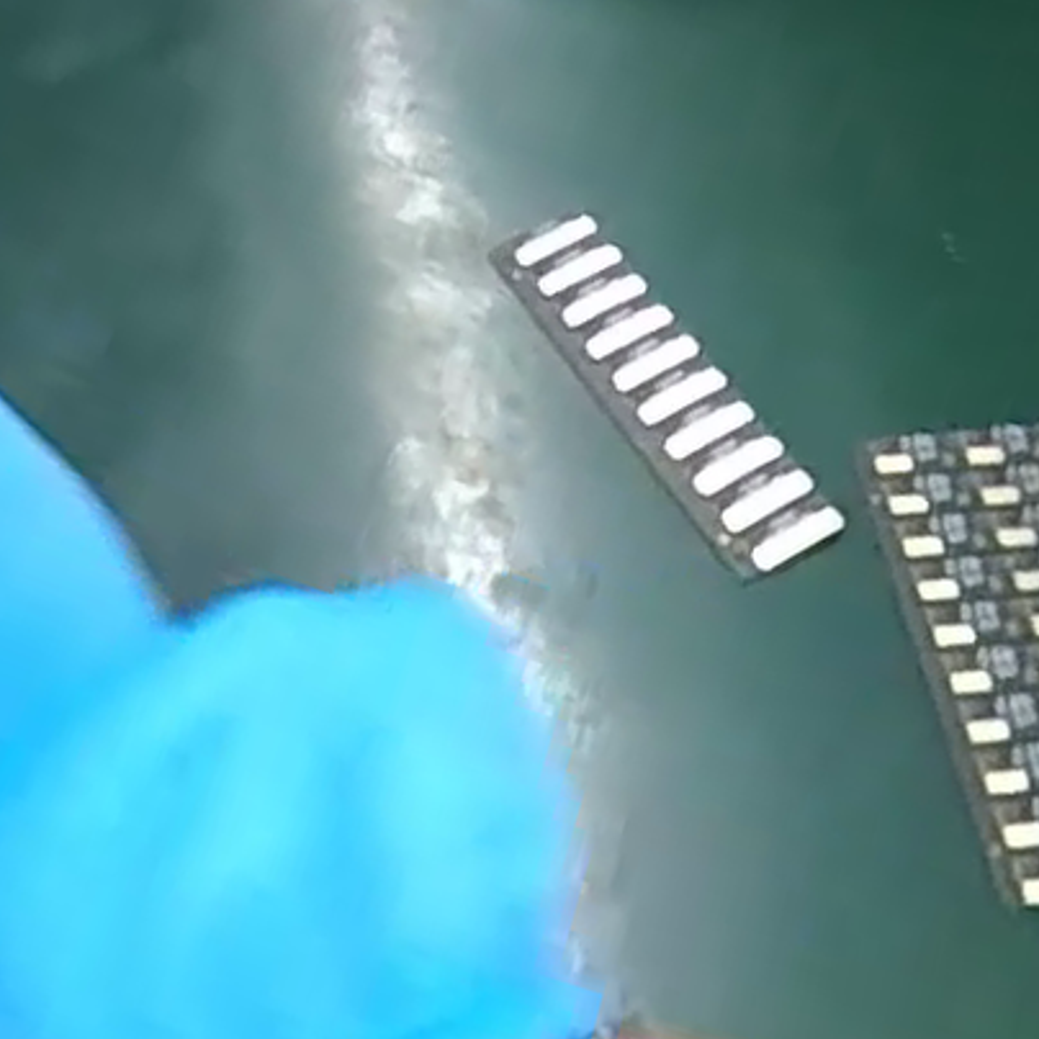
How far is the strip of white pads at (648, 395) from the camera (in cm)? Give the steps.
Endpoints: (530, 234), (802, 560)
Real size ≈ 9.0 cm
Size in the image = √((802 − 530)² + (560 − 234)²) = 425 px
Focal length ≈ 1750 px
Depth = focal length × real size ÷ size in the image = 1750 × 9.0 ÷ 425 = 37.1 cm
